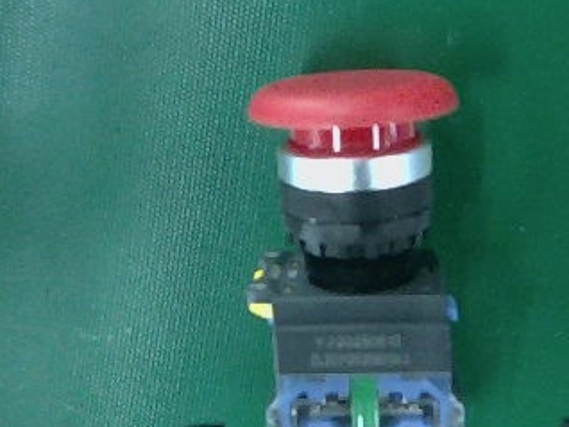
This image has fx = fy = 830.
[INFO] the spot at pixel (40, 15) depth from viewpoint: 180 millimetres
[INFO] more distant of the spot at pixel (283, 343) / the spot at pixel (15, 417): the spot at pixel (15, 417)
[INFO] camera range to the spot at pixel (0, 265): 191 millimetres
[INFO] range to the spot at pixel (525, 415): 183 millimetres
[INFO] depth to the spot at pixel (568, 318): 179 millimetres
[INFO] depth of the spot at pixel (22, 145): 186 millimetres
